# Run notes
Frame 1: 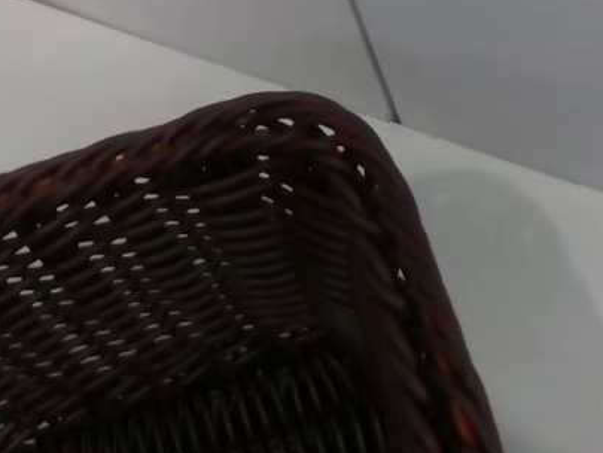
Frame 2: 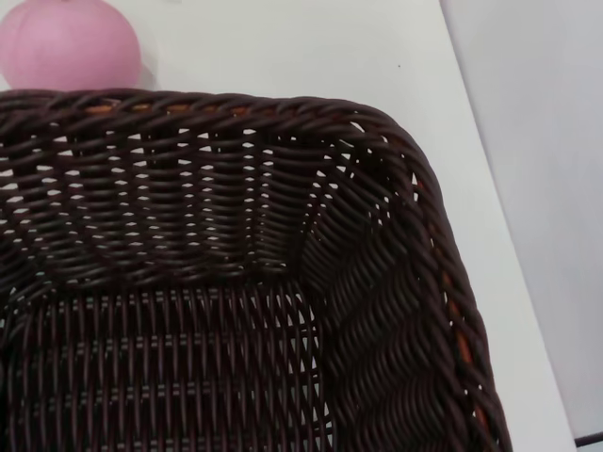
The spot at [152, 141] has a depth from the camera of 222 mm.
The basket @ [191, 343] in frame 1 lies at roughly 321 mm from the camera.
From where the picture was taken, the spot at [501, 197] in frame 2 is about 383 mm away.
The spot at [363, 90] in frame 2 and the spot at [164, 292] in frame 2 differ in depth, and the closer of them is the spot at [164, 292] in frame 2.
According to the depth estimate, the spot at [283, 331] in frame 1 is 322 mm from the camera.
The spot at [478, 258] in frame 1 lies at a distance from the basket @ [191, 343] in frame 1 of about 107 mm.
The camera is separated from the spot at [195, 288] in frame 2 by 305 mm.
